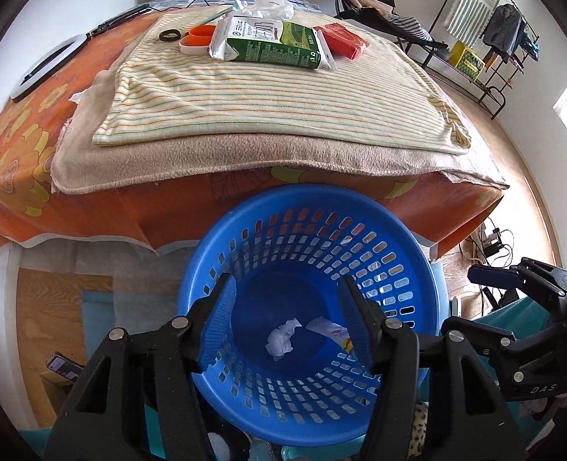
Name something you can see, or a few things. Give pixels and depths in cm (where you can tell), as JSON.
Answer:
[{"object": "orange flowered sheet", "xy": [24, 144]}, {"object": "flat red packet", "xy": [345, 40], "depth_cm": 23.8}, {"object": "green-and-white milk carton", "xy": [270, 45], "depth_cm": 18.3}, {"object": "round blue perforated plastic basket", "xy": [412, 269], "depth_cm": 22.3}, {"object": "crumpled white tissue ball", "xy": [282, 339], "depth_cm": 34.0}]

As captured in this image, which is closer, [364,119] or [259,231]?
[364,119]

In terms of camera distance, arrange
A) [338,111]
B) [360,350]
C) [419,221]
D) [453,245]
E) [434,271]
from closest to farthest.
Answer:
1. [360,350]
2. [338,111]
3. [419,221]
4. [453,245]
5. [434,271]

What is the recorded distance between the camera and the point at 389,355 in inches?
2.45

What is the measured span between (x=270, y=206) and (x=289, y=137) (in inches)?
2.93

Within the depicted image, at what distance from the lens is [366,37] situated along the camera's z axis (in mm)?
373

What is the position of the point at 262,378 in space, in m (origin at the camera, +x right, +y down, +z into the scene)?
(-0.031, 0.219, 0.281)

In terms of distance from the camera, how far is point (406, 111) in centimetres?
23.3

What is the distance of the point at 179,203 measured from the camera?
20.3cm

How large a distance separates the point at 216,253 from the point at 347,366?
24.8cm

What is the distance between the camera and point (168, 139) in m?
0.145

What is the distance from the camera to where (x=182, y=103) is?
15.2cm

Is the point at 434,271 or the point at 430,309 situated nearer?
the point at 430,309

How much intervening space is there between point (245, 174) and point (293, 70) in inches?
5.50

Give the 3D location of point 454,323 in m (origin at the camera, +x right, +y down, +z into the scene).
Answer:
(0.108, 0.060, 0.104)

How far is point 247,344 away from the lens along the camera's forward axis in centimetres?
34.9

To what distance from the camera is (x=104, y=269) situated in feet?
1.192

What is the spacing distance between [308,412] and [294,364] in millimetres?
169
